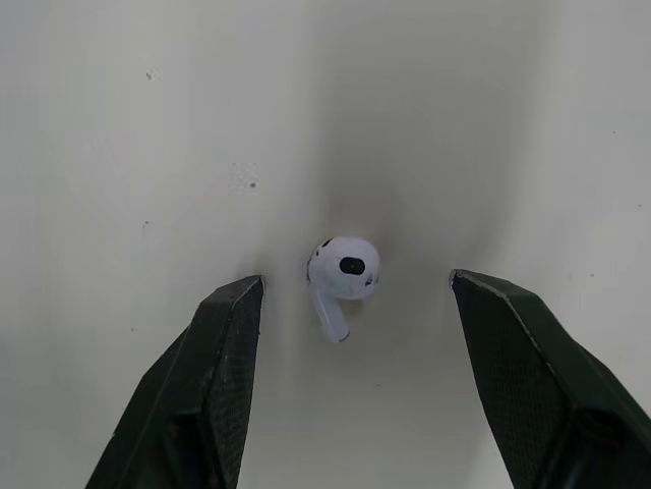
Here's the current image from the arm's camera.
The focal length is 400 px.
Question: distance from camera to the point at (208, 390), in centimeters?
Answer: 6.1cm

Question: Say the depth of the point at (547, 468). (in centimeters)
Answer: 6.4cm

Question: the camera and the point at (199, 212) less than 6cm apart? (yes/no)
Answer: No

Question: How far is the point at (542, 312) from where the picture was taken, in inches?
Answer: 2.8in

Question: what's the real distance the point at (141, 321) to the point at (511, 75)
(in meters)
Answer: 0.111m

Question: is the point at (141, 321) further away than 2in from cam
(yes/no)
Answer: Yes

